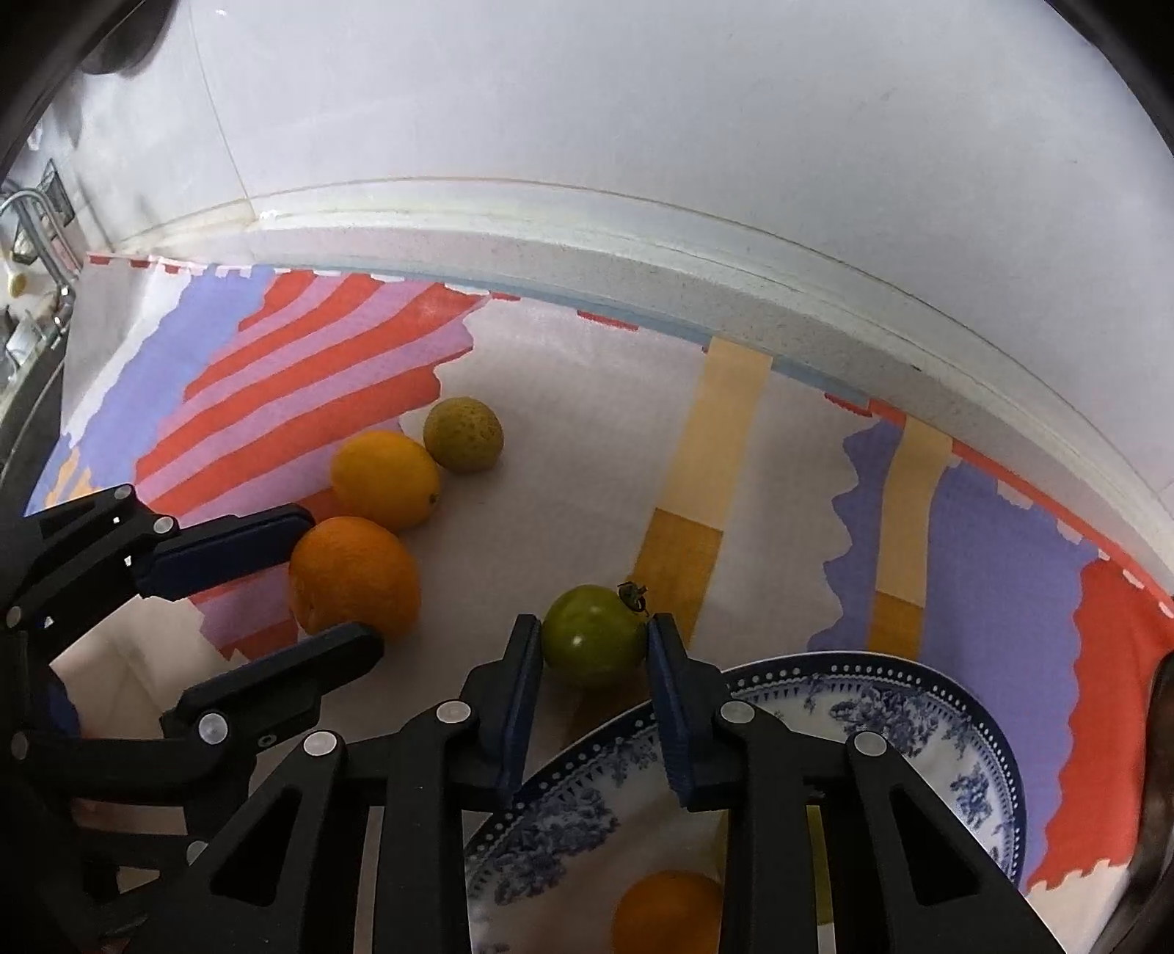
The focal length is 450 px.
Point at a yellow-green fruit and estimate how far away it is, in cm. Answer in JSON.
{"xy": [462, 428], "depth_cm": 14.1}
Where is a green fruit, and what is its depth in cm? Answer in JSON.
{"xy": [593, 637], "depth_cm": 10.9}
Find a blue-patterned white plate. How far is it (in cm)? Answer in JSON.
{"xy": [596, 820], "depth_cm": 10.0}
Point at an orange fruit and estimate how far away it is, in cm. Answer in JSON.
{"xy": [352, 571], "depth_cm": 10.4}
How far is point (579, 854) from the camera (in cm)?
9.6
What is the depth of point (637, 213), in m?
0.145
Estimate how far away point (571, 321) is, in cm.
17.6
